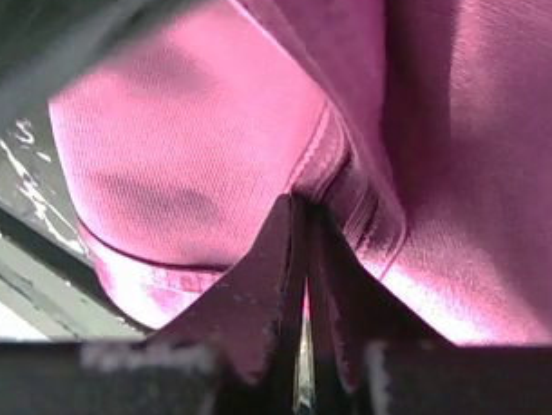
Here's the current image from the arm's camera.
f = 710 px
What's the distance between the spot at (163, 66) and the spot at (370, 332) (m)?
They're about 0.068 m apart.
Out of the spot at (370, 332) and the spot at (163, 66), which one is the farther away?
Probably the spot at (163, 66).
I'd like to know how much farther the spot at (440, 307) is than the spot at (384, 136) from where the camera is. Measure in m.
Estimated 0.023 m.
